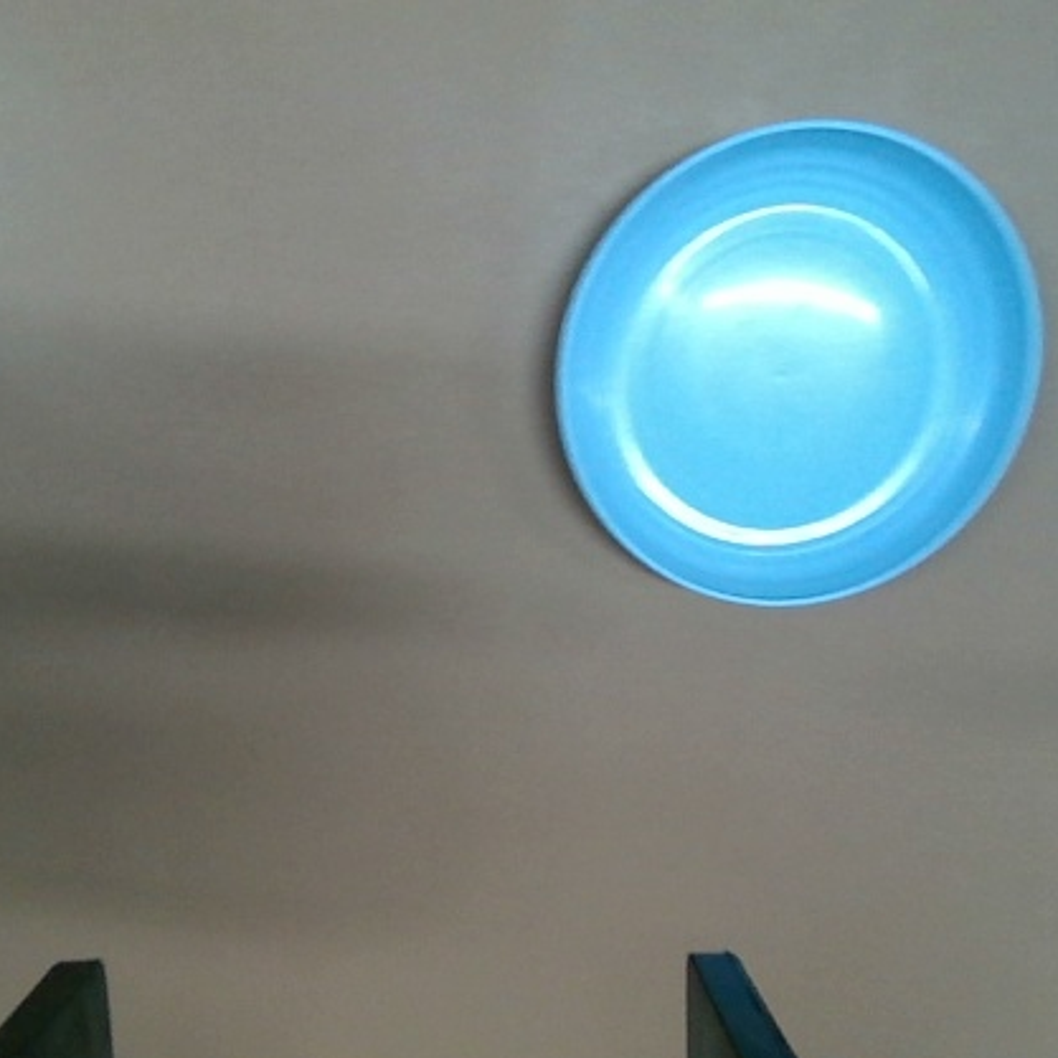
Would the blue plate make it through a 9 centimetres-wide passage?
no

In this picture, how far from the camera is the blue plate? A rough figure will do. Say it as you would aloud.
forty-two centimetres

